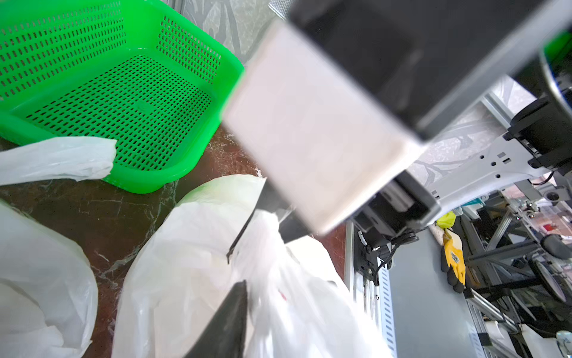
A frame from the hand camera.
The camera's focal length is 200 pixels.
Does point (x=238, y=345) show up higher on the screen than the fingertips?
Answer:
no
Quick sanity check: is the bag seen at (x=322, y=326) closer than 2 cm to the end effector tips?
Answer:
no
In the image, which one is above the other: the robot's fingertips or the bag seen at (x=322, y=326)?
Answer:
the robot's fingertips
